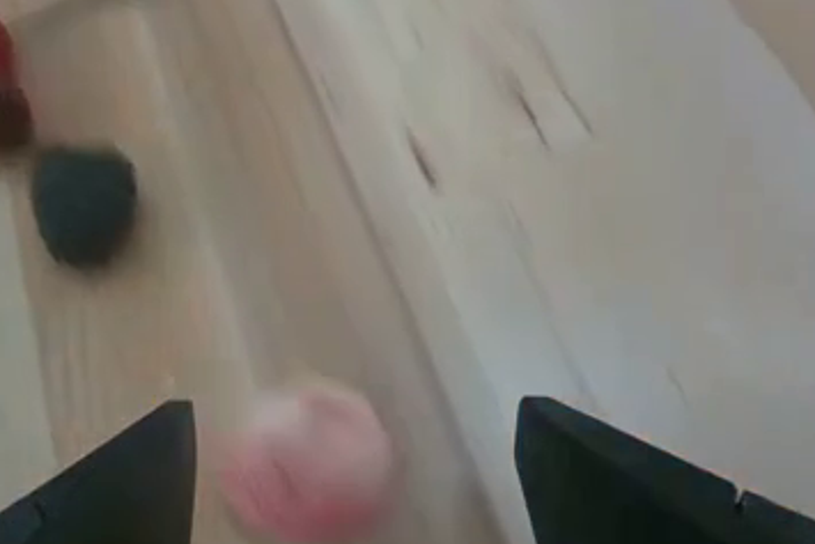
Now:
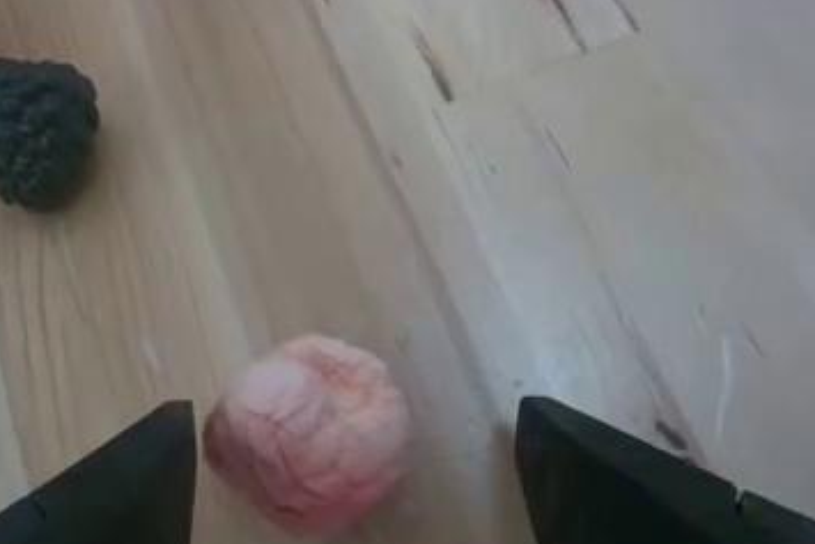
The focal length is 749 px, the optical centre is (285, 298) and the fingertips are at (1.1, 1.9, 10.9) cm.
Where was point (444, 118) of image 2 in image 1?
[429, 204]
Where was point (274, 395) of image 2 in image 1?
[279, 428]
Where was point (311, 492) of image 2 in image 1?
[307, 510]
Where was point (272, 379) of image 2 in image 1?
[277, 415]
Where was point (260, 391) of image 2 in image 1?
[267, 424]
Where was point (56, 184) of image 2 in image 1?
[99, 247]
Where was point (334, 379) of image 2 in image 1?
[329, 416]
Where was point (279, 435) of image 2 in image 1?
[282, 461]
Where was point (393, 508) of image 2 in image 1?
[376, 526]
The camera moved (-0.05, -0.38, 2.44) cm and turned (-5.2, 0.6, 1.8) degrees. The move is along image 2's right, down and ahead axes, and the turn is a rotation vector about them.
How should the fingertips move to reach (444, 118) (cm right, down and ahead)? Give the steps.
Match in image 1: (429, 204)
Lens distortion: small
With the camera's turn undone = (429, 204) rotated by (5.2, -0.6, -1.8) degrees = (419, 130)
Disparity in x = 419 - 444 = -25 px
Pixels from centre = 419 - 285 = 134 px
Depth = (focal length * move right - pixels from centre * move ahead) / disparity = (749 * (-0.05) - 134 * 2.44) / (-25) = (-37.45 - 326.96) / (-25) = -364.41 / (-25) = 14.6 cm
Right of the camera = (x - centre x) * depth / focal length = (444 - 285) * 14.6 / 749 = 3.1 cm
Down from the camera = (y - centre y) * depth / focal length = (118 - 298) * 14.6 / 749 = -3.5 cm
From the fingertips = (right, down, depth) - fingertips = (3.1, -3.5, 14.6) - (1.1, 1.9, 10.9) = (2.0, -5.4, 3.7) cm
Would closing now pinch that exact spot? no
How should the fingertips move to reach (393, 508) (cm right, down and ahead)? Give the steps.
Match in image 1: (376, 526)
Lens distortion: small
With the camera's turn undone = (376, 526) rotated by (5.2, -0.6, -1.8) degrees = (372, 451)
Disparity in y = 451 - 508 = -57 px
Pixels from centre = 451 - 298 = 153 px
Depth = (focal length * move down - pixels from centre * move ahead) / disparity = (749 * (-0.38) - 153 * 2.44) / (-57) = (-284.62 - 373.32) / (-57) = -657.94 / (-57) = 11.5 cm
Right of the camera = (x - centre x) * depth / focal length = (393 - 285) * 11.5 / 749 = 1.7 cm
Down from the camera = (y - centre y) * depth / focal length = (508 - 298) * 11.5 / 749 = 3.2 cm
From the fingertips = (right, down, depth) - fingertips = (1.7, 3.2, 11.5) - (1.1, 1.9, 10.9) = (0.6, 1.3, 0.6) cm
Would closing now pinch that exact spot? maybe
